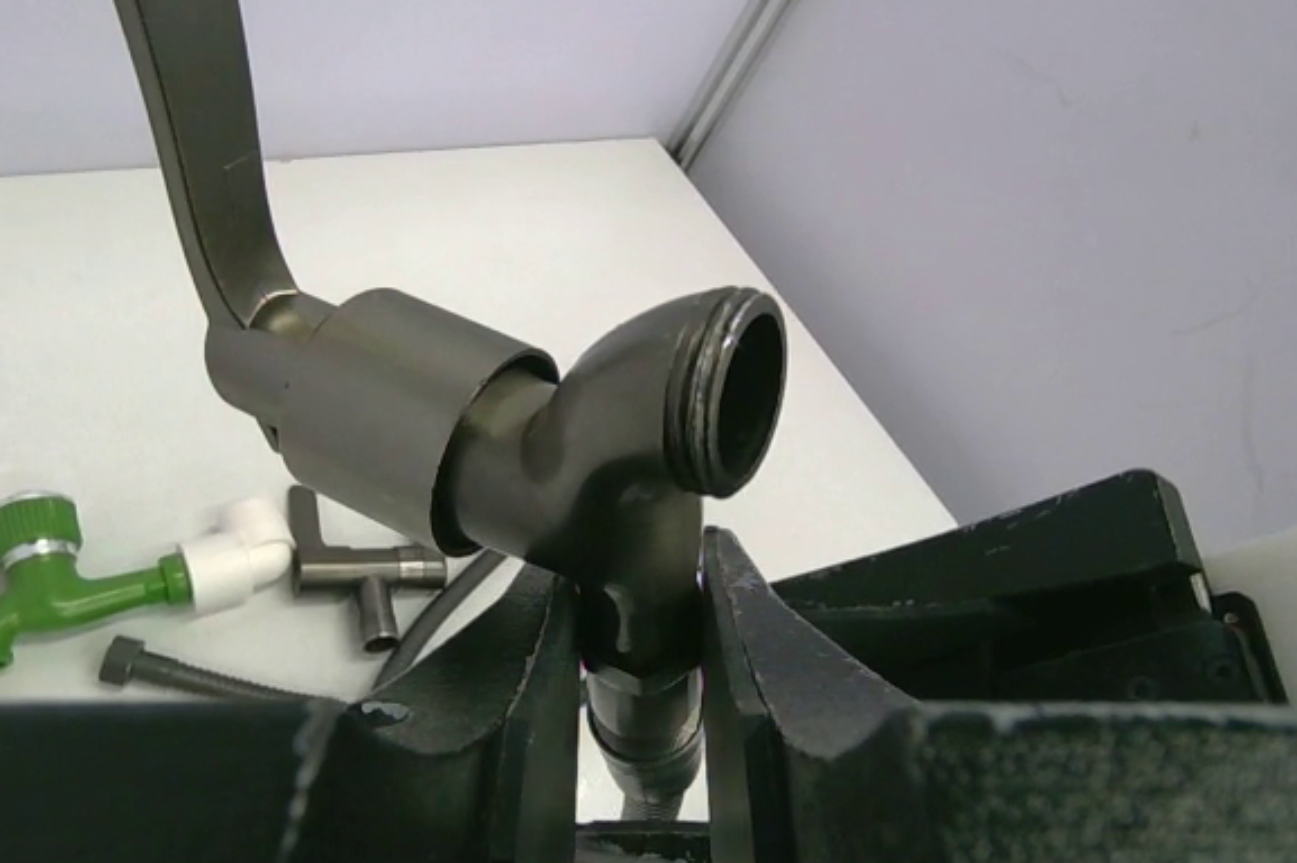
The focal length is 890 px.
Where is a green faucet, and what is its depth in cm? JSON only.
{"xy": [34, 536], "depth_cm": 42.1}
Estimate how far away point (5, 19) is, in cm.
48.6
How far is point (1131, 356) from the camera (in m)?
0.705
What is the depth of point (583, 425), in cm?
10.1
